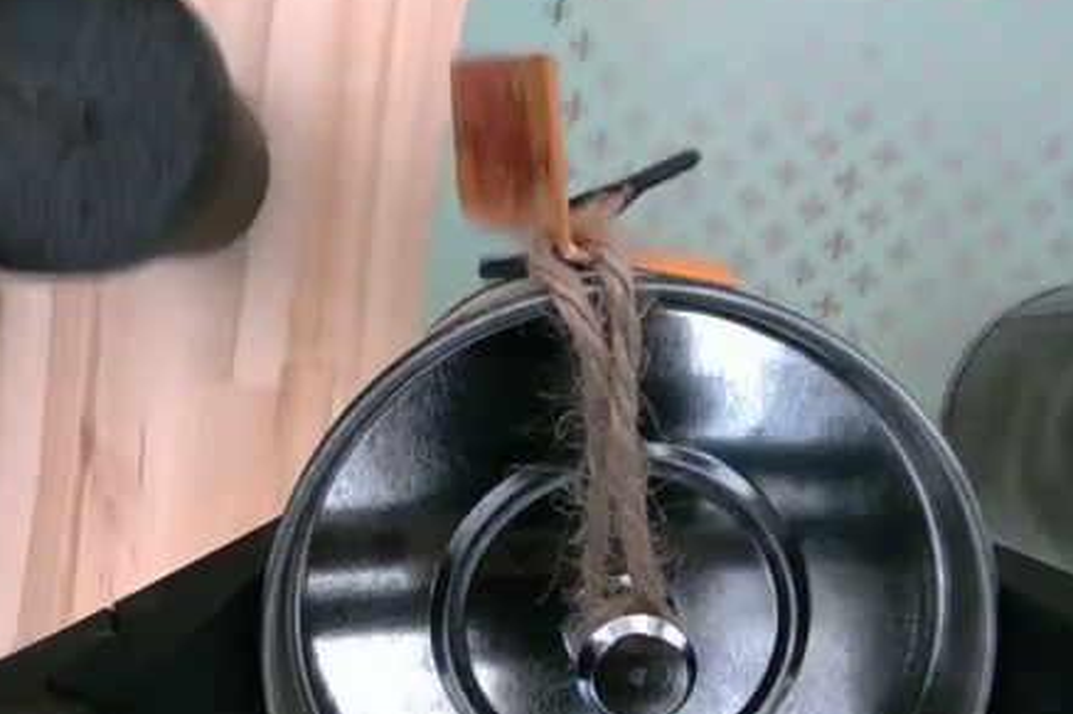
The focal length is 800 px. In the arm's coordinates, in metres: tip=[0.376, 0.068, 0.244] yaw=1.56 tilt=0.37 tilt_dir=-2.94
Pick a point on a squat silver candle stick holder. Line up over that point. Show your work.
Squat silver candle stick holder: pixel (636, 675)
Where the gripper would land: (609, 552)
Error right in the picture ≈ 0.002 m
Error up in the picture ≈ -0.008 m
Picture right, in the arm's axes = (cos(yaw), sin(yaw)) = (cos(1.56), sin(1.56)) = (0.011, 1.000)
Picture up, in the arm's axes = (-sin(yaw), cos(yaw)) = (-1.000, 0.011)
Move = error right × picture right + error up × picture up = 0.002 × (0.011, 1.000) + (-0.008) × (-1.000, 0.011) = (0.008, 0.002) m
New position = tip + move = (0.376, 0.068) + (0.008, 0.002) = (0.384, 0.070) m
Distance to move = √(0.008² + 0.002²) = 0.008 m
Lined up before the move (within 0.02 m)? 0.008 < 0.02, so yes
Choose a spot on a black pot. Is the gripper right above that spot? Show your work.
Black pot: pixel (65, 112)
Where the gripper would land: (609, 552)
Error right in the picture ≈ -0.184 m
Error up in the picture ≈ 0.124 m
Picture right, in the arm's axes = (cos(yaw), sin(yaw)) = (cos(1.56), sin(1.56)) = (0.011, 1.000)
Picture up, in the arm's axes = (-sin(yaw), cos(yaw)) = (-1.000, 0.011)
Move = error right × picture right + error up × picture up = -0.184 × (0.011, 1.000) + 0.124 × (-1.000, 0.011) = (-0.126, -0.183) m
New position = tip + move = (0.376, 0.068) + (-0.126, -0.183) = (0.250, -0.115) m
Distance to move = √((-0.126)² + (-0.183)²) = 0.222 m
Lined up (within 0.02 m)? 0.222 ≥ 0.02, so no
